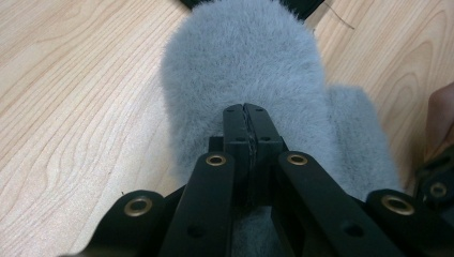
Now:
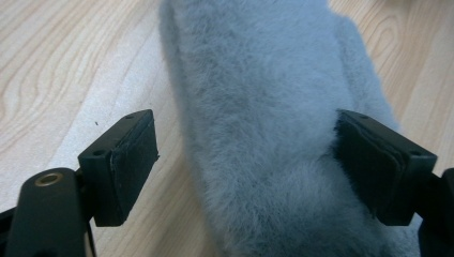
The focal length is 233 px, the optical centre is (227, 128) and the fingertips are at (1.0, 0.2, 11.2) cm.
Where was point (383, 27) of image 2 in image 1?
[401, 85]
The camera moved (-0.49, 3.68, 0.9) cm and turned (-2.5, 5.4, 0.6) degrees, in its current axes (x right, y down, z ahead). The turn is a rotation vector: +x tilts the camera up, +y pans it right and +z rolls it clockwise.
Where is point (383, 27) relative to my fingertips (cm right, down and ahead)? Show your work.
In image 1: (401, 85)
Lens distortion: small
With the camera's turn undone = (401, 85) rotated by (2.5, -5.4, -0.6) degrees = (370, 76)
Parallax in y = 76 − 27 = 49 px
Pixels from centre = 76 − 128 = -52 px
Depth = (focal length × move down − pixels from centre × move ahead) / parallax = (233 × 3.68 − (-52) × 0.9) / 49 = (857.44 − (-46.8)) / 49 = 904.24 / 49 = 18.5 cm
Right of the camera ≈ 12.6 cm
Down from the camera ≈ -8.1 cm
Offset = (right, down, depth) − fingertips = (12.6, -8.1, 18.5) − (1.0, 0.2, 11.2) = (11.6, -8.3, 7.3) cm
Between the fingers? no
